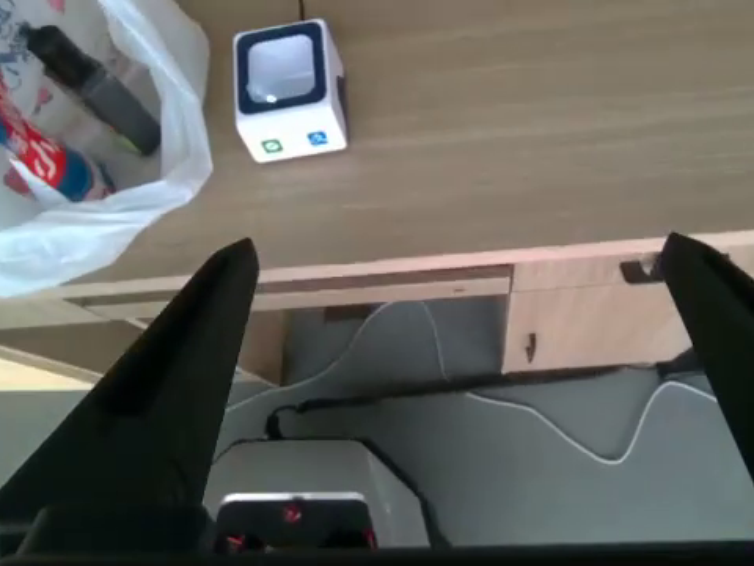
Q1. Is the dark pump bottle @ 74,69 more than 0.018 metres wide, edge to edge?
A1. Yes

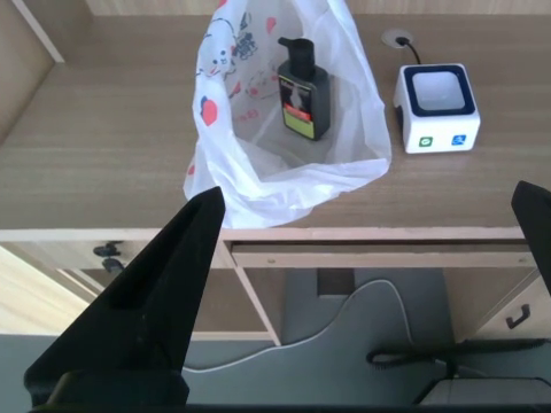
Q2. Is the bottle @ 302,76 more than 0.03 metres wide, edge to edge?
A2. Yes

